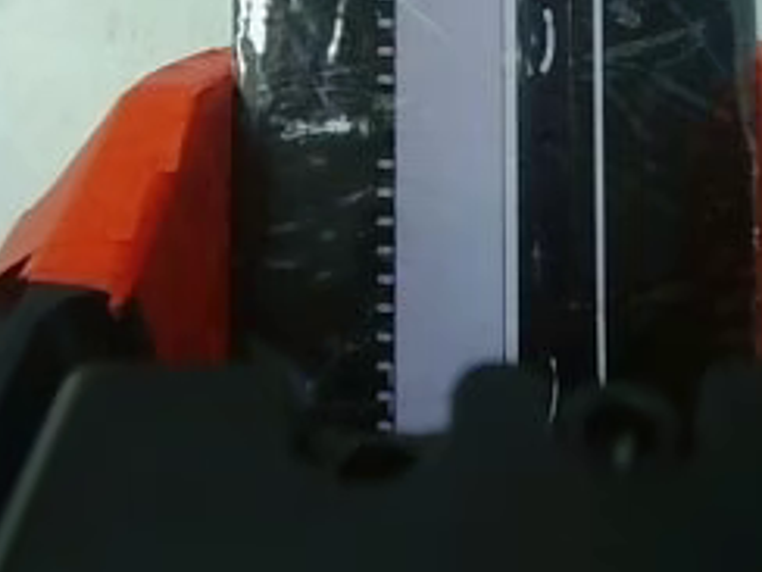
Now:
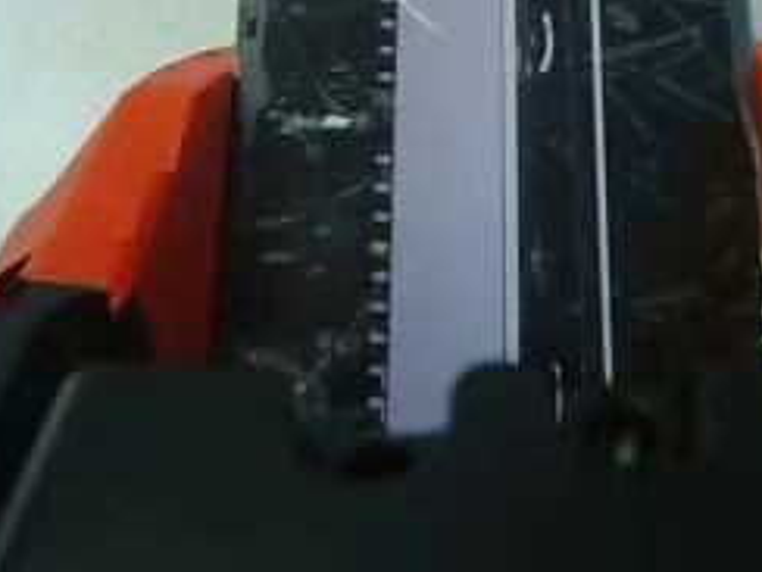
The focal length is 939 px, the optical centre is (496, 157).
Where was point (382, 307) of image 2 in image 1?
moved
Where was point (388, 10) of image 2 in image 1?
moved
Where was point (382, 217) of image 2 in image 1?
moved
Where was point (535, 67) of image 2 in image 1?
moved
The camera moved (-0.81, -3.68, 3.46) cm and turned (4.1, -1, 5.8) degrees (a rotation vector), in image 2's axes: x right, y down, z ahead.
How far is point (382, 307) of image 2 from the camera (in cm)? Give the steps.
Same point in image 1: it moved, so can't triangulate
Estimated depth ≈ 10.1 cm
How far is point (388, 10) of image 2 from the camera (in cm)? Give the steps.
Same point in image 1: it moved, so can't triangulate
Estimated depth ≈ 11.0 cm
